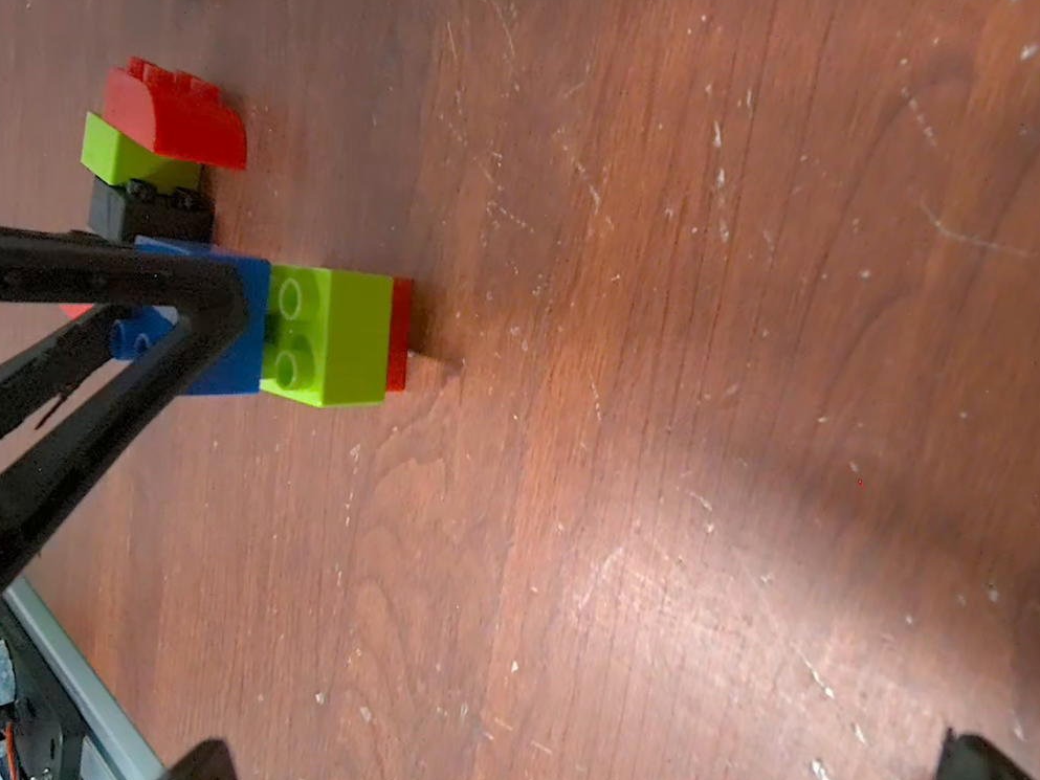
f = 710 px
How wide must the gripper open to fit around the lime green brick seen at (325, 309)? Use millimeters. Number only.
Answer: 30
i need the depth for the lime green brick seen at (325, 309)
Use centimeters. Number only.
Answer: 17.3
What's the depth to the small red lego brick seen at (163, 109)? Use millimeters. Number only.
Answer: 240
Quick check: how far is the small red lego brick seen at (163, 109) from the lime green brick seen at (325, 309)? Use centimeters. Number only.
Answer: 12.6
